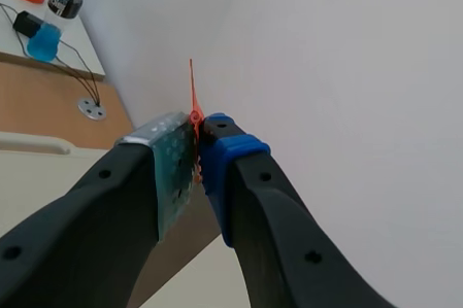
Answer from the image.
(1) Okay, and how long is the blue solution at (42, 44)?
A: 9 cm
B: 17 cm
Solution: A
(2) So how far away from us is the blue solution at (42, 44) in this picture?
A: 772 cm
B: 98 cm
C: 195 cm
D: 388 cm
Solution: B
